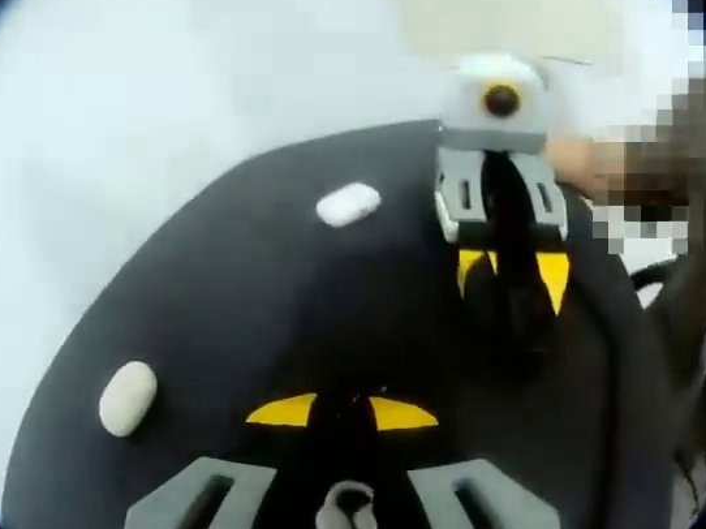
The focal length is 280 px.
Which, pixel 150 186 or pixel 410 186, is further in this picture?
pixel 150 186

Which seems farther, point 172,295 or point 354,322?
point 172,295

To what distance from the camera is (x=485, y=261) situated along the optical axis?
0.417 ft

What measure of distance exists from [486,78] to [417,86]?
488 mm

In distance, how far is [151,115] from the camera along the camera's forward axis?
0.406 metres

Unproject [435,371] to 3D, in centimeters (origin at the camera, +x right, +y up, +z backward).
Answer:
(4.2, -5.4, -12.7)

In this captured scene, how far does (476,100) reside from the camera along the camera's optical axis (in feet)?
0.435

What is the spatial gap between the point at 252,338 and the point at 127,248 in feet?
1.416

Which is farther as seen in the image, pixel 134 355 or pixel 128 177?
pixel 128 177

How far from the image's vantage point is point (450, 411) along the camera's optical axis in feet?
0.357

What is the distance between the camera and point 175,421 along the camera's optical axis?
0.130m

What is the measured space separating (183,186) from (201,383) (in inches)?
20.72

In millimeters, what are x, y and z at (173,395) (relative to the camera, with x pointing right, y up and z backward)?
(-125, -91, -147)

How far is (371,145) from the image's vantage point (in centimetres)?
44.8

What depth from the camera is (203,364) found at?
165mm

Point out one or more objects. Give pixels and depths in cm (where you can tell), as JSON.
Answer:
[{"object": "dark mat", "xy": [245, 301], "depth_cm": 20.7}, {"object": "dark charging case", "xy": [344, 408]}]

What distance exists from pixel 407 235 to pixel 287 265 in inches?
4.06

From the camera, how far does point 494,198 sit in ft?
0.528
